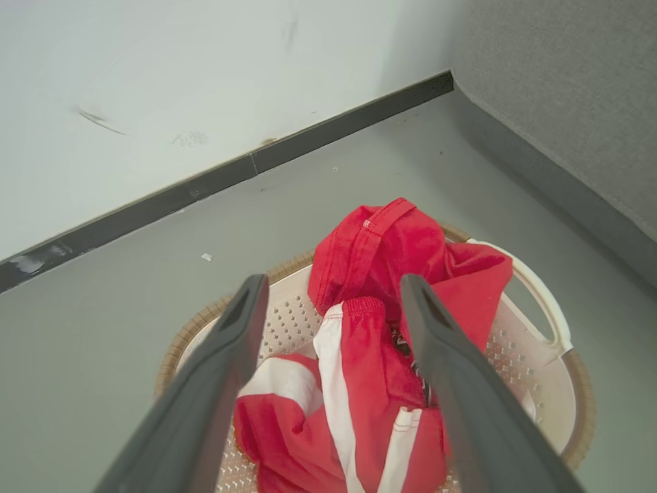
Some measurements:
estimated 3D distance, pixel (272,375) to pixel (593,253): 46 cm
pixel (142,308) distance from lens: 45 cm
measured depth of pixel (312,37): 44 cm
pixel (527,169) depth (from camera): 46 cm
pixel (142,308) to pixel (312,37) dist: 43 cm
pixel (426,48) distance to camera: 54 cm
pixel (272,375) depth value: 35 cm
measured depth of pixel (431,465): 28 cm
